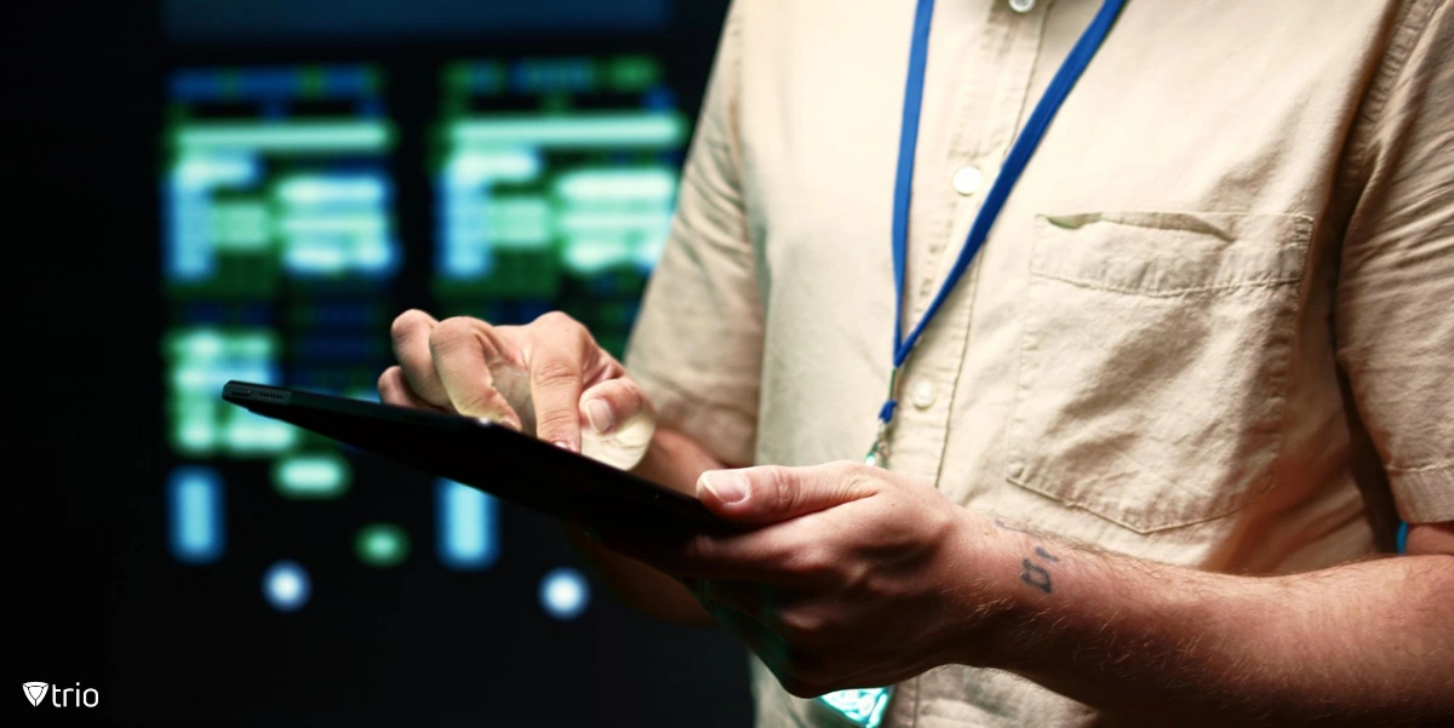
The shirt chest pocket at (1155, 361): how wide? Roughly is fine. roughly 12 cm
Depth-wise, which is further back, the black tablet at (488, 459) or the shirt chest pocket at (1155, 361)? the shirt chest pocket
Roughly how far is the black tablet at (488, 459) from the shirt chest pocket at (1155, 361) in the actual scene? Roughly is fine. roughly 30 cm
